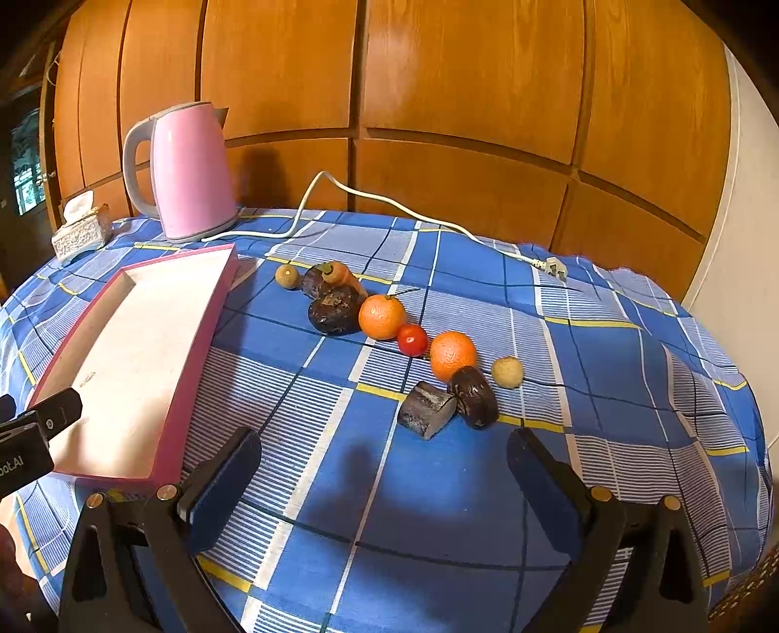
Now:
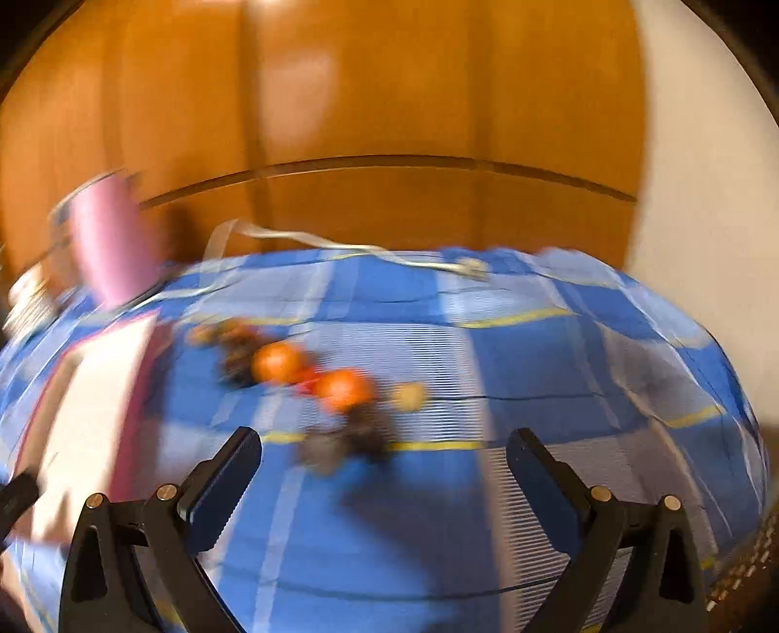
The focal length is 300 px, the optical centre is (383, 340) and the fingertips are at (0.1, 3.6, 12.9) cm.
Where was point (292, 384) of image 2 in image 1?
[386, 340]
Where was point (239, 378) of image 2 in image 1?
[329, 325]
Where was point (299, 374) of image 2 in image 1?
[397, 332]
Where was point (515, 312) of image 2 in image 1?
[590, 317]
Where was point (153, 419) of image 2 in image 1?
[226, 352]
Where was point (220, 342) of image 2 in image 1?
[307, 287]
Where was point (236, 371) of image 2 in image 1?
[327, 318]
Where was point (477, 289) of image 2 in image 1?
[557, 288]
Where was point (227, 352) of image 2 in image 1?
[315, 297]
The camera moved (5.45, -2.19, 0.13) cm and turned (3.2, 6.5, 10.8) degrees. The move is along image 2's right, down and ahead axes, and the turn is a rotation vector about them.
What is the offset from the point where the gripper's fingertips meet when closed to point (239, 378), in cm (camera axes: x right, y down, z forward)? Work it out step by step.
In image 1: (329, 325)
Lens distortion: too large to triangulate
Depth by eye: about 24.1 cm
Right of the camera: about -12.7 cm
Down from the camera: about 3.4 cm
From the fingertips = (right, down, depth) - fingertips = (-12.7, 3.4, 24.1) - (0.1, 3.6, 12.9) = (-12.8, -0.2, 11.2) cm
Between the fingers? no
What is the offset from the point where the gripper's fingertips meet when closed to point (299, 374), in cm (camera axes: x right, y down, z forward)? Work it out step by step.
In image 1: (397, 332)
Lens distortion: small
Without the rotation = (397, 332) rotated by (-3.2, -6.5, -10.8) degrees = (363, 349)
Disparity in x = 363 - 299 = 64 px
Pixels from centre = 363 - 383 = -20 px
Depth = (focal length * move right - pixels from centre * move ahead) / disparity = (300 * 5.45 - (-20) * 0.13) / 64 = (1635 - (-2.6)) / 64 = 1637.6 / 64 = 25.6 cm
Right of the camera: about -7.4 cm
Down from the camera: about 3.0 cm
From the fingertips = (right, down, depth) - fingertips = (-7.4, 3.0, 25.6) - (0.1, 3.6, 12.9) = (-7.5, -0.6, 12.7) cm
Between the fingers? no
